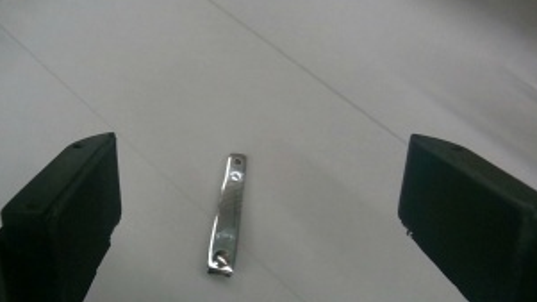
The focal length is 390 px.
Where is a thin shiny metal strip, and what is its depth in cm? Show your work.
Pixel: (223, 243)
Opposite edges: (220, 273), (234, 154)
Apparent size = √((234 − 220)² + (273 − 154)²) = 120 px
True size ≈ 5.6 cm
Depth = focal length × true size ÷ apparent size = 390 × 5.6 ÷ 120 = 18.2 cm
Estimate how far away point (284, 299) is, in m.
0.17
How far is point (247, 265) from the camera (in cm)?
18.0
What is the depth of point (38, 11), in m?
0.23
